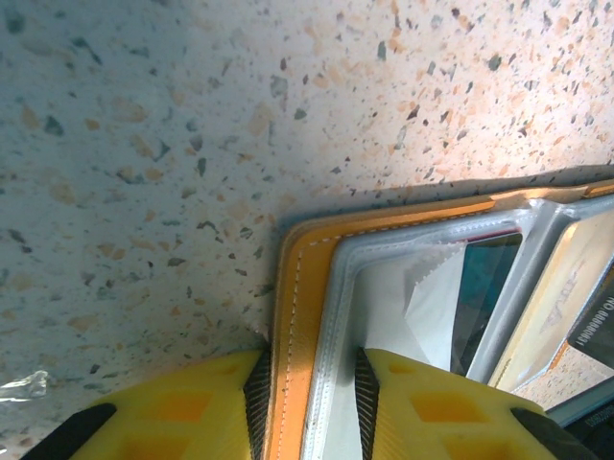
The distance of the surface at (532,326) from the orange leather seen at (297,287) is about 4in.
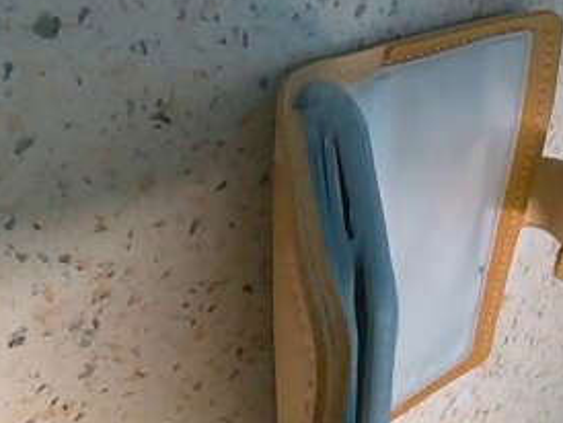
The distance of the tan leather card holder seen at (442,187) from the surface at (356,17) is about 2in.
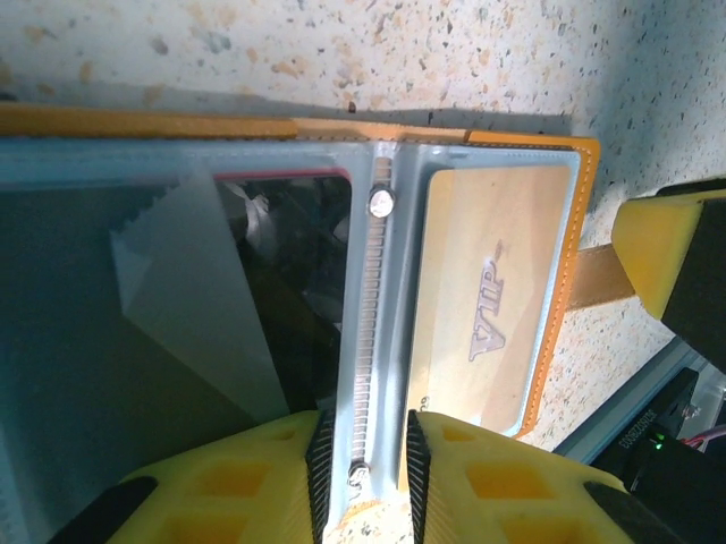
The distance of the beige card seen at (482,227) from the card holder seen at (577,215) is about 2in.
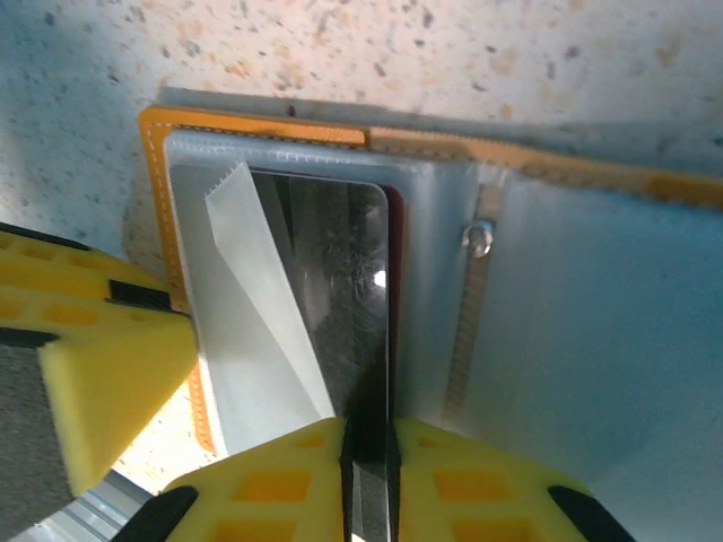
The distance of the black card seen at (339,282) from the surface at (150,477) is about 7in.
